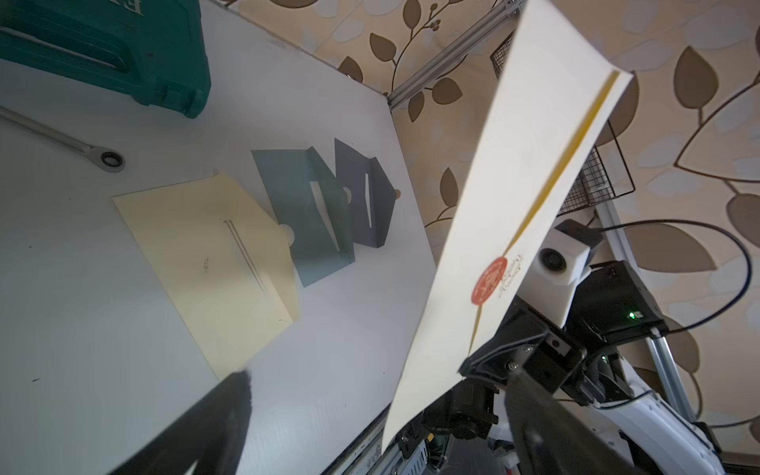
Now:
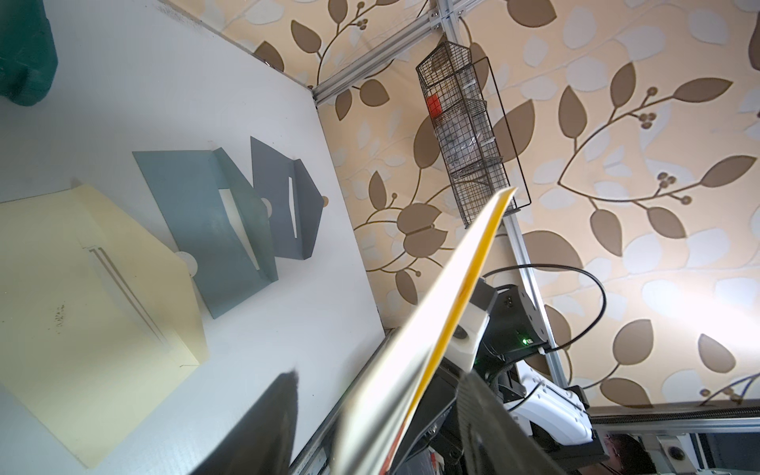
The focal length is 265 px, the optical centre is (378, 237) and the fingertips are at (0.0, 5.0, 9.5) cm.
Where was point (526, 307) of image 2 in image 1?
[635, 279]
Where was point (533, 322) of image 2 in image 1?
[644, 295]
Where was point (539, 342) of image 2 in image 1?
[652, 319]
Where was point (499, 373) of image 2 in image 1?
[599, 356]
